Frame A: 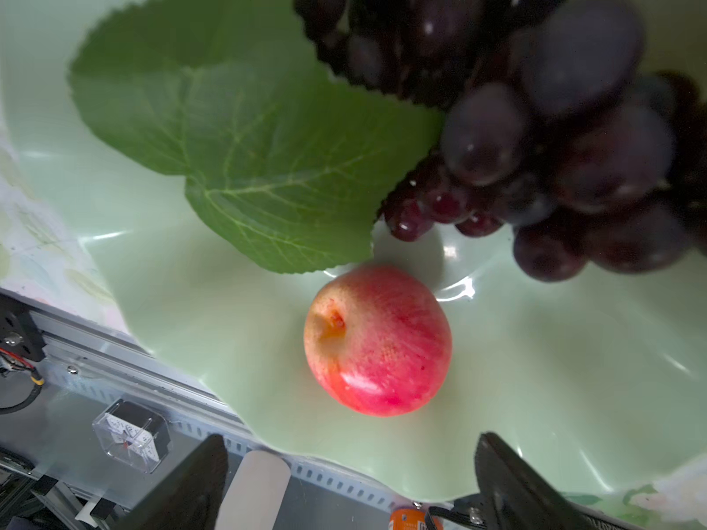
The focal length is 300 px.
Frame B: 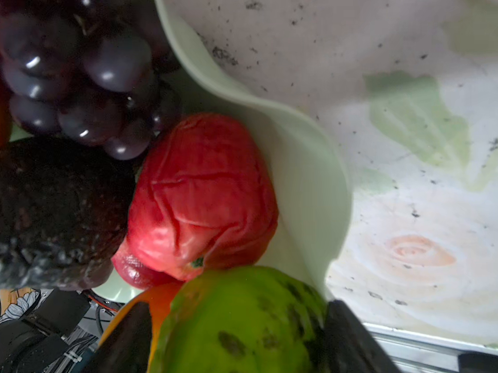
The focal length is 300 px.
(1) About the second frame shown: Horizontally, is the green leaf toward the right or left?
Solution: Right.
